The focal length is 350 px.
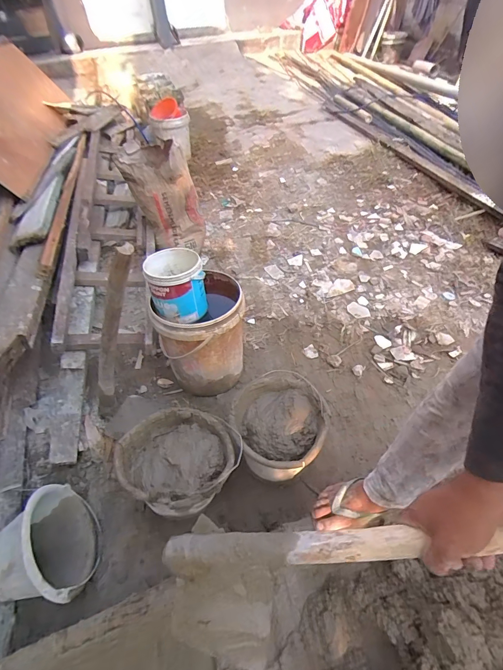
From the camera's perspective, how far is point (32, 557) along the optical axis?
0.783 m

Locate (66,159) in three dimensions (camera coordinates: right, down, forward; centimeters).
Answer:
(-111.2, -106.1, 213.6)

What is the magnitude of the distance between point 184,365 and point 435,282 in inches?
49.12

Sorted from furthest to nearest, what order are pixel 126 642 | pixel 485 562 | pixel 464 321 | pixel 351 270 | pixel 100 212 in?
pixel 100 212 > pixel 351 270 > pixel 464 321 > pixel 126 642 > pixel 485 562

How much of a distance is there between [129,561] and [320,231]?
1.778 m

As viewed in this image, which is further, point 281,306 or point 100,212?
point 100,212

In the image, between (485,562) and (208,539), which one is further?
(208,539)

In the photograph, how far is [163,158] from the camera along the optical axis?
1708 millimetres

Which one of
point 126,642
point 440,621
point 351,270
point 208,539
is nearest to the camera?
point 208,539

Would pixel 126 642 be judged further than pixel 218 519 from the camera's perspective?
No

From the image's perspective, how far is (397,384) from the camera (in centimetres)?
131.4

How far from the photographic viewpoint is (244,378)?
4.440 ft

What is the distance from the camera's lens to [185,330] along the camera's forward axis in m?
1.052

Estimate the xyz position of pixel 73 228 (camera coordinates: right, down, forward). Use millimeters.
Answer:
(-845, -508, 1687)

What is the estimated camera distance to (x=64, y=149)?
2.210 metres

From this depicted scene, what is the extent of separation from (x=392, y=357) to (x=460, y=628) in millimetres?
869

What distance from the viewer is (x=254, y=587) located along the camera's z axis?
2.140 ft

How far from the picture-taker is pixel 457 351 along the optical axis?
1.395m

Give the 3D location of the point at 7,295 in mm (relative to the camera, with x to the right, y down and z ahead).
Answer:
(-924, -151, 1344)

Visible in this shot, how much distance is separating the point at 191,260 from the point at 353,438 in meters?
0.805

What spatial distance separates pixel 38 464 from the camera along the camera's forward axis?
1173 mm

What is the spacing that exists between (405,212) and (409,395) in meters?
1.333

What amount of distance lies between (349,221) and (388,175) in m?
0.654
